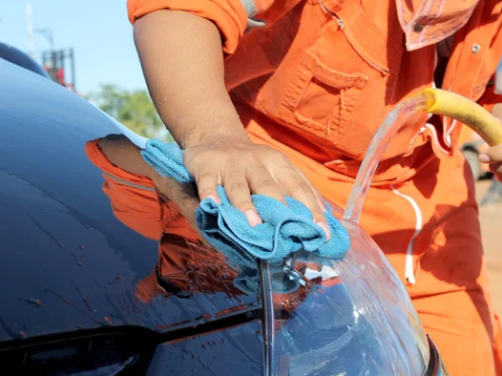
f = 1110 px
Input: Tell me the distance from the camera to the point at (72, 205).
a) 84.0 inches
b) 17.4 inches
c) 38.2 inches
d) 7.9 inches
Output: c
Input: Checking: how far is the folded cloth at pixel (239, 229) from the orange trousers at pixel (430, 251)?
a) 28.3 inches
b) 16.9 inches
Output: a
Input: Determine the additional camera distance of the orange trousers at pixel (430, 251) over the point at (173, 261).
a) 42.0 inches
b) 16.9 inches
c) 26.6 inches
Output: c
Input: nearer the camera? the point at (424, 17) or the point at (79, 261)
a) the point at (424, 17)
b) the point at (79, 261)
Output: b
Input: Compute the depth of the folded cloth at pixel (239, 229) in camera coordinates.
a) 17.9 inches
b) 37.4 inches
c) 8.6 inches
d) 4.1 inches
Output: b
